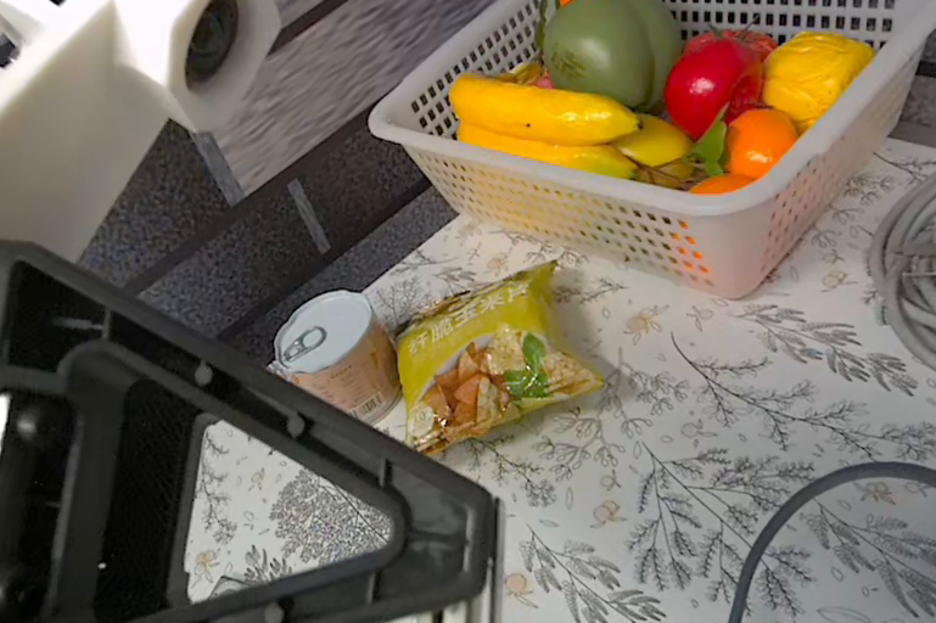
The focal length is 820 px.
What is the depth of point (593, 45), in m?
0.59
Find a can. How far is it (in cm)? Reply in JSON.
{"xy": [338, 355], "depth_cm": 54.4}
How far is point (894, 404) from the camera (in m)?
0.43
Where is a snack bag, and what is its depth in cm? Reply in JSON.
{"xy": [485, 360], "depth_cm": 51.3}
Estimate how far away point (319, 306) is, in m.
0.59
